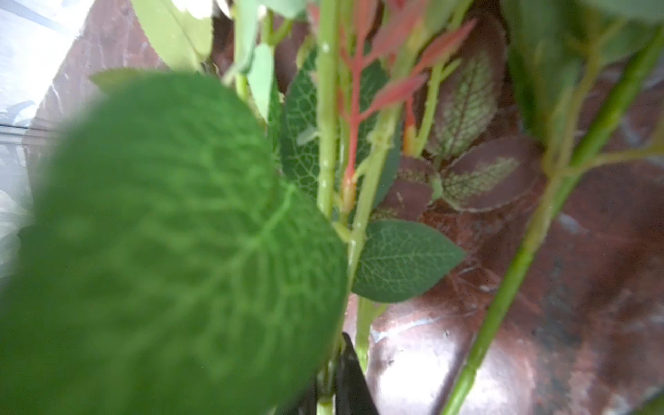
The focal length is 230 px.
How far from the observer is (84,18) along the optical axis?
268mm

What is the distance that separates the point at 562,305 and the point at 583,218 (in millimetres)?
29

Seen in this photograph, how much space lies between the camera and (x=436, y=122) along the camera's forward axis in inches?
2.90

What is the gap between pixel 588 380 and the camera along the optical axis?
0.08 metres

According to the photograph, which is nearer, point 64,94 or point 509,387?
point 509,387

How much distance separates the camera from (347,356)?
7.8 cm

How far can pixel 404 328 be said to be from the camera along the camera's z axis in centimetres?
11.0

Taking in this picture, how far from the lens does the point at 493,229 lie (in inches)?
3.48

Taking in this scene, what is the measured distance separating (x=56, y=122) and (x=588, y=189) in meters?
0.58

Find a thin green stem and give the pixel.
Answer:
[322,406]

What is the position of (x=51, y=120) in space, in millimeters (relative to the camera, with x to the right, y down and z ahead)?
(-435, -132, 370)

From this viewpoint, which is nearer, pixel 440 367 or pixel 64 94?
pixel 440 367

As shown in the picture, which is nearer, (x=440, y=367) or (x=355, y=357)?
(x=355, y=357)

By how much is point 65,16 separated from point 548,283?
533 millimetres

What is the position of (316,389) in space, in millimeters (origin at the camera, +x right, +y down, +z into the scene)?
(-2, 51, 70)

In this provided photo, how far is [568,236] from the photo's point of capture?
7.8cm

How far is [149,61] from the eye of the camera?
0.661 feet

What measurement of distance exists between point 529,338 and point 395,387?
0.06 metres
